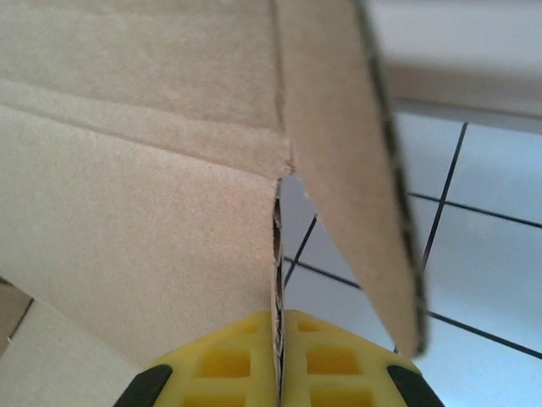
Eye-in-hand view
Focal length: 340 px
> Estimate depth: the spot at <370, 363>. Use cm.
Around 6.3 centimeters
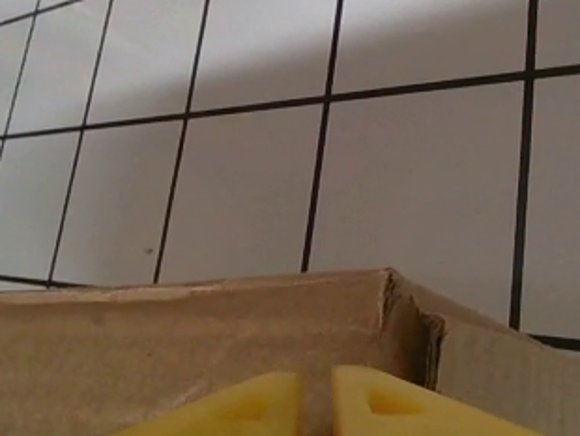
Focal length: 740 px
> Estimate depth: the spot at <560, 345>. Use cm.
Around 25.7 centimeters
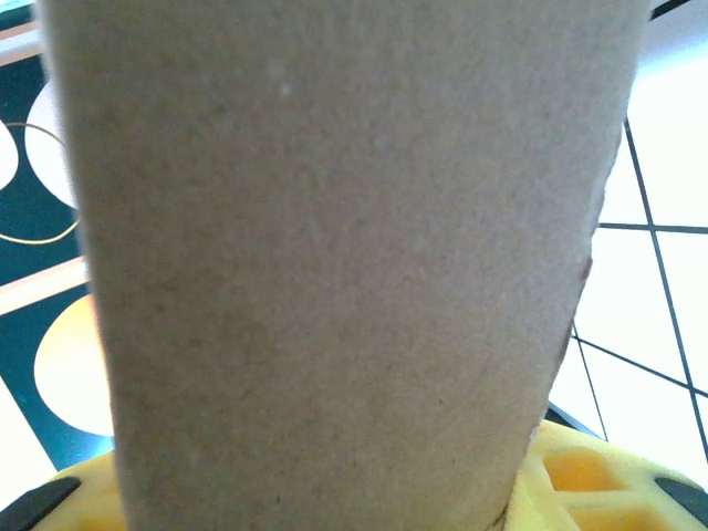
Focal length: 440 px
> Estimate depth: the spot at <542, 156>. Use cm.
Around 5.4 centimeters
